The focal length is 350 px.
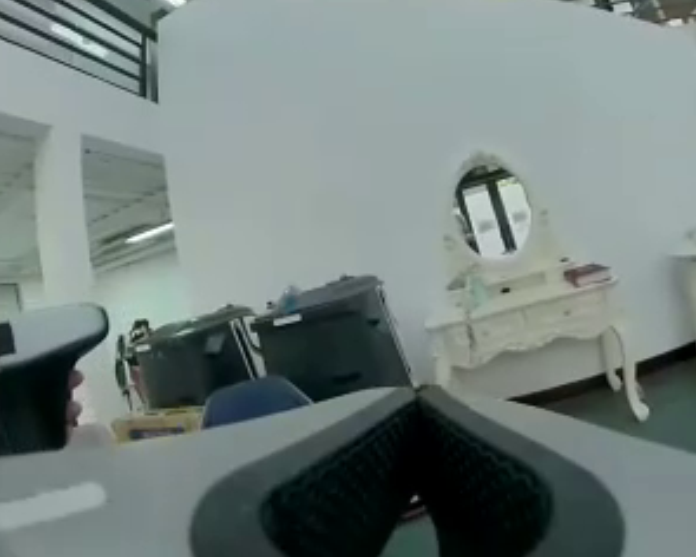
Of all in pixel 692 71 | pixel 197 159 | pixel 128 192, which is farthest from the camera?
pixel 128 192

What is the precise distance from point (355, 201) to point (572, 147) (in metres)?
1.35

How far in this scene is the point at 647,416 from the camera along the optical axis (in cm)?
136.7

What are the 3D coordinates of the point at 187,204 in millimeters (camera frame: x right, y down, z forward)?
(-1213, -523, 2606)

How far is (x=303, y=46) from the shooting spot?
84.89 inches

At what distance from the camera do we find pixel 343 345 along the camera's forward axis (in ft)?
4.89

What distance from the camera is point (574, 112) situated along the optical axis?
165.6 centimetres

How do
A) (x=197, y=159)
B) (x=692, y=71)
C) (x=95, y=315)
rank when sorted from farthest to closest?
1. (x=197, y=159)
2. (x=692, y=71)
3. (x=95, y=315)

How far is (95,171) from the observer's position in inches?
116.58

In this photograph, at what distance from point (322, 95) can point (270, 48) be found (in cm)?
60.2

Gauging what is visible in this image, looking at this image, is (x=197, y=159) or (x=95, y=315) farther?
(x=197, y=159)

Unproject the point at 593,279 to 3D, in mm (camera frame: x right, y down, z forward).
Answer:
(1103, 38, 1392)

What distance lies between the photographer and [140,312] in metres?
5.31

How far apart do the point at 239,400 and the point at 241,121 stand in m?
1.89

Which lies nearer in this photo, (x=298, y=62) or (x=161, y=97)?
(x=298, y=62)

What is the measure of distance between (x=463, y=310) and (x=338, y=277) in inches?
32.44

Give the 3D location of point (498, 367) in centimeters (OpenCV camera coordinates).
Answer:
(87.7, 55.2, 200.6)

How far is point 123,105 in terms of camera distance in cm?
244.5

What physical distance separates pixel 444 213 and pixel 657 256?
1311 millimetres

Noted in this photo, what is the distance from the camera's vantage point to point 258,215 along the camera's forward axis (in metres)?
2.39

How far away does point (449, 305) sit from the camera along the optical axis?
1.97m

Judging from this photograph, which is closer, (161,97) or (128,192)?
(161,97)

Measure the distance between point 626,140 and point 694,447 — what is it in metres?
1.67
